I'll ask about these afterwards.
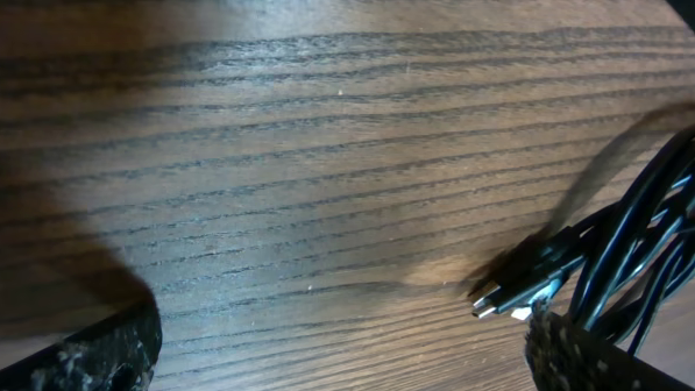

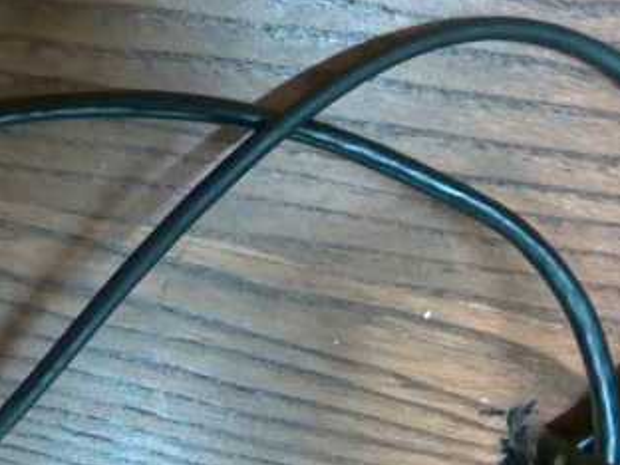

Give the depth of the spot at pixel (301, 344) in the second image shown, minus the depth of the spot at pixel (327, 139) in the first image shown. 3.8 centimetres
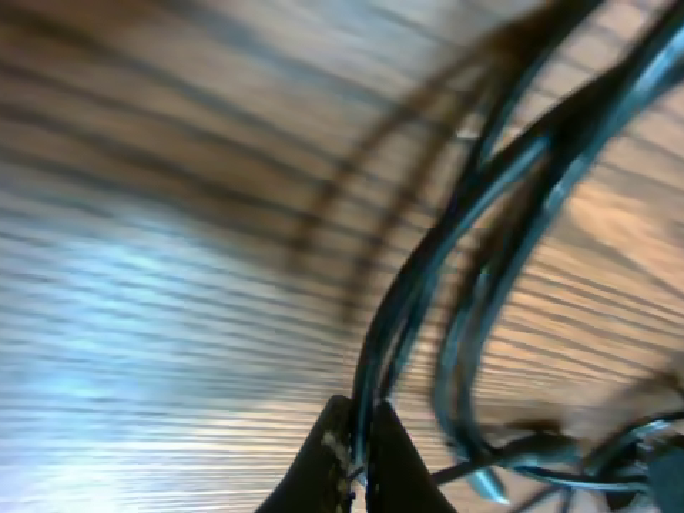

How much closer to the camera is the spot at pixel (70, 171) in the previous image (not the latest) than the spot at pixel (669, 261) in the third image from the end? 10.1 centimetres
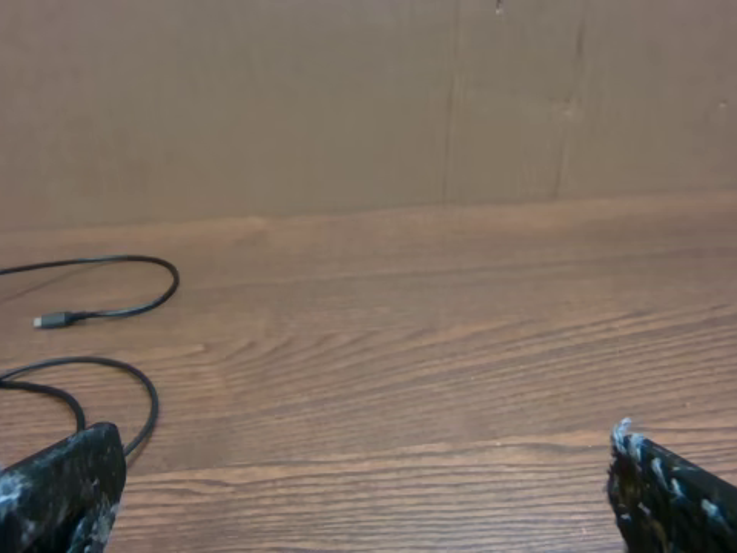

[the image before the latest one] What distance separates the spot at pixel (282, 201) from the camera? 7.9 centimetres
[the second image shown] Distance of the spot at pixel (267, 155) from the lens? 11.9 centimetres
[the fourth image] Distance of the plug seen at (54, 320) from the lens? 41.7 centimetres
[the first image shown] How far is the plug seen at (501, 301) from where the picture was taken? 13.9 centimetres
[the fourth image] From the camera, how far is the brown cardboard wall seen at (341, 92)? 54.8 centimetres
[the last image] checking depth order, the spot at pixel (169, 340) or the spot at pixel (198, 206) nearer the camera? the spot at pixel (169, 340)
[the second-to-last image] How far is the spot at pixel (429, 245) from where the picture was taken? 9.1 centimetres
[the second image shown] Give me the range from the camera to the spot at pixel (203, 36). 10.9 centimetres
